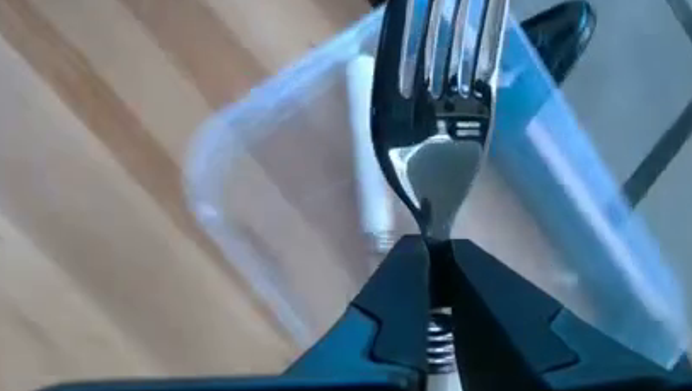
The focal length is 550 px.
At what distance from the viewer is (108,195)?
23.7 cm

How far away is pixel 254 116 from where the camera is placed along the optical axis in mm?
258

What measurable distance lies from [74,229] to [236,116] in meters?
0.080

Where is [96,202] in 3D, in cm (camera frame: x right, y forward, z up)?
(-10.1, 23.6, -0.2)

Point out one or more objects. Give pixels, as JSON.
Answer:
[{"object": "clear bin", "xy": [558, 181]}]

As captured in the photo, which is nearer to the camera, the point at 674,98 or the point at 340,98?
the point at 340,98

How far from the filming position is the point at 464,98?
107 mm

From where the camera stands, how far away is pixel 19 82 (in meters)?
0.228

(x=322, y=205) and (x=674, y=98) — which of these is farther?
(x=674, y=98)

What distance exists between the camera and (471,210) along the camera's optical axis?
0.293 m

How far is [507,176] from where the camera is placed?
0.301 m

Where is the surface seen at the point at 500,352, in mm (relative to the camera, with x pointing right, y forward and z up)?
(19, 69, -20)

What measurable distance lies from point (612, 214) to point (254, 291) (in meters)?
0.164

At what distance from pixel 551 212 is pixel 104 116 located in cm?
23.0

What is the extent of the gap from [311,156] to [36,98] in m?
0.114

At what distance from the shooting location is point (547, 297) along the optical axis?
0.076 m

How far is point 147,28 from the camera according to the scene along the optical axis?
24.3cm

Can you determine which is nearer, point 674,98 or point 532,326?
point 532,326
